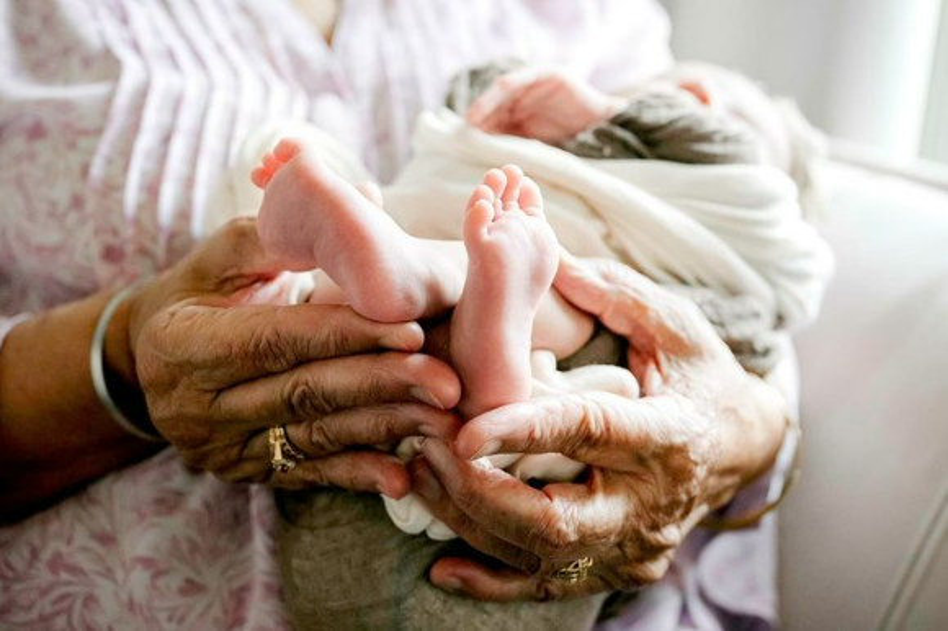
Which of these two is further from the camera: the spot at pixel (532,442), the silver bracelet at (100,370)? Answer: the silver bracelet at (100,370)
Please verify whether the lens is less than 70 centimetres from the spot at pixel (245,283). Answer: yes
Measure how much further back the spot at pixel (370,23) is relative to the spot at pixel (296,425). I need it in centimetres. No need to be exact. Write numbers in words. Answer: sixteen centimetres
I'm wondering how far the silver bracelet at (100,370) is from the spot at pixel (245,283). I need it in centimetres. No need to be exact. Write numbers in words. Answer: seven centimetres
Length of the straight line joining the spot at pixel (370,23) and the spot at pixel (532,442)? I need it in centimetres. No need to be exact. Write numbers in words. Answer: twenty-eight centimetres
